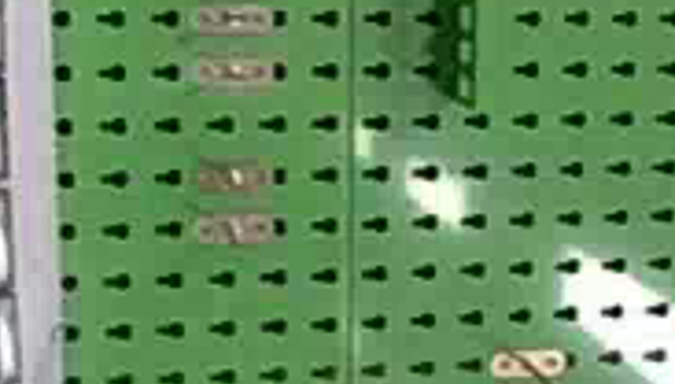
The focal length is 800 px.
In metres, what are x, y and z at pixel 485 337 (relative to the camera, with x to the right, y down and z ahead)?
(0.146, 0.144, 0.838)

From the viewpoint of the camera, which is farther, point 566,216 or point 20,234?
point 566,216

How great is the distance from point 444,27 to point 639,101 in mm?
218

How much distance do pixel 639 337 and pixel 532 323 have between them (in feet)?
0.387

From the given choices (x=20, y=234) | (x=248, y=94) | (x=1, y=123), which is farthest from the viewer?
(x=248, y=94)

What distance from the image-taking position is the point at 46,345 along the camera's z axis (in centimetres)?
68.8

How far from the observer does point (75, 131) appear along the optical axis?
72.6 cm

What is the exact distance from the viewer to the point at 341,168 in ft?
2.545

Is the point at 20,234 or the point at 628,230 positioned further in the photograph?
the point at 628,230

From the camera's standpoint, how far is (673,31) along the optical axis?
2.634ft

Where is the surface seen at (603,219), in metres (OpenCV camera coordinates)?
(0.265, 0.025, 0.833)

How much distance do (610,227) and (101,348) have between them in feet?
1.705

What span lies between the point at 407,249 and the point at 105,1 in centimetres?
37.6

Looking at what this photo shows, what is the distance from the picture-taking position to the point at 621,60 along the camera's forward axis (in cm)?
80.0

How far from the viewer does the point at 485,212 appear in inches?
31.88

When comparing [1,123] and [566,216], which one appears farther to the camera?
[566,216]

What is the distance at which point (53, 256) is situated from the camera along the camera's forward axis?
2.365 feet

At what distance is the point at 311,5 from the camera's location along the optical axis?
0.738 meters

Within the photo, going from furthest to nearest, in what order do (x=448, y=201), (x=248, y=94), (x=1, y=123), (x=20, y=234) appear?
(x=448, y=201) → (x=248, y=94) → (x=20, y=234) → (x=1, y=123)

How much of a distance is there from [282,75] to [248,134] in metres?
0.065

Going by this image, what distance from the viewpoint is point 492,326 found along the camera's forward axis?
2.745ft

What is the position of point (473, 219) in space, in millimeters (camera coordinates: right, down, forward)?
(134, 25, 818)

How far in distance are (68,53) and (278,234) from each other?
0.263 metres
